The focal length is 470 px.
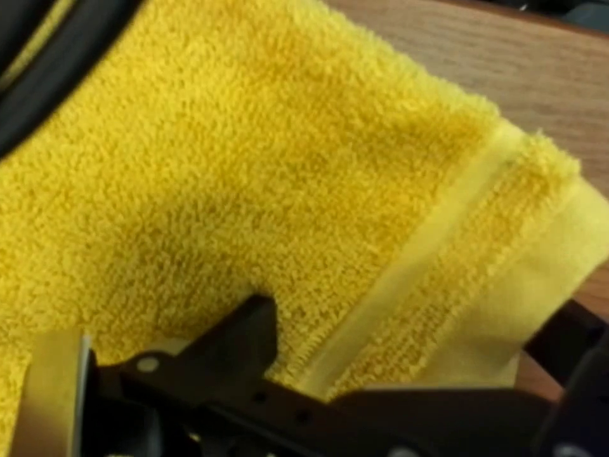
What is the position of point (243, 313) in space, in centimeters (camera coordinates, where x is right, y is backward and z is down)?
(-1.8, -13.5, 2.5)

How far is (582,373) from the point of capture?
9.1 cm

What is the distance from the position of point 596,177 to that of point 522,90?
1.70 inches

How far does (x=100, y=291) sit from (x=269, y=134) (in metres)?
0.07

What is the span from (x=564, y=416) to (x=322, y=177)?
0.09 m

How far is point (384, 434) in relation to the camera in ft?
0.24

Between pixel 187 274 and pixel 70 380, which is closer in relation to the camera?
pixel 70 380

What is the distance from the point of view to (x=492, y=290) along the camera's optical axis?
13.9 cm

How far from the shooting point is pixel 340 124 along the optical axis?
142mm

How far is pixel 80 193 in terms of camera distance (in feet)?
0.47

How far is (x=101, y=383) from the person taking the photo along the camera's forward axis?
0.307 feet

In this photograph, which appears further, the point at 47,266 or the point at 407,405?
the point at 47,266

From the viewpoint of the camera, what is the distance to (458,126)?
140 millimetres

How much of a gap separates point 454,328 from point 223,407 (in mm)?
80

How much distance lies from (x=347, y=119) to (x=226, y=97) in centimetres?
3.8

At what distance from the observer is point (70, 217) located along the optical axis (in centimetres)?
14.4

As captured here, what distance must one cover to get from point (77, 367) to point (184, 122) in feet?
0.26

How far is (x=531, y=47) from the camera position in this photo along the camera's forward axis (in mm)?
164

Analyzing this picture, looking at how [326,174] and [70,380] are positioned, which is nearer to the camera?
[70,380]

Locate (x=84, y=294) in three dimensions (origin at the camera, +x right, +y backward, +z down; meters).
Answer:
(-0.070, -0.148, 0.021)

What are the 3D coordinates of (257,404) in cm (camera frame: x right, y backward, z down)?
(-0.9, -8.7, 3.3)
